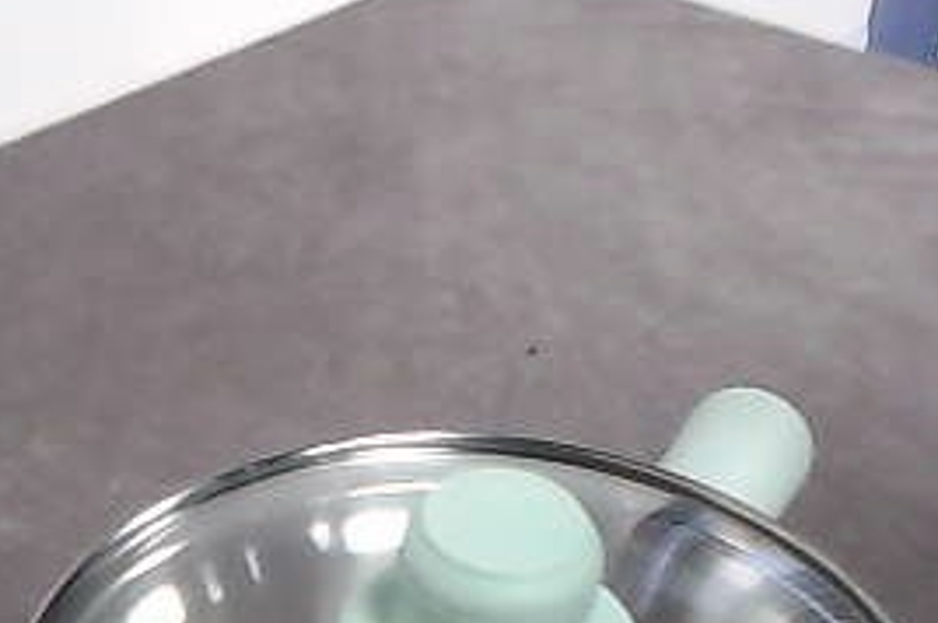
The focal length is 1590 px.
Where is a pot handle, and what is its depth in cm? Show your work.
Location: (743, 446)
Opposite edges: (689, 416), (806, 471)
Size in pixels = √((806 - 689)² + (471 - 416)²) = 129 px
Actual size ≈ 3.0 cm
Depth = focal length · actual size / size in pixels = 1590 · 3.0 / 129 = 37.0 cm
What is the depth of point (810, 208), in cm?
72.1
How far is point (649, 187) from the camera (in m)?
0.730
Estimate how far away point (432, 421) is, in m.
0.578
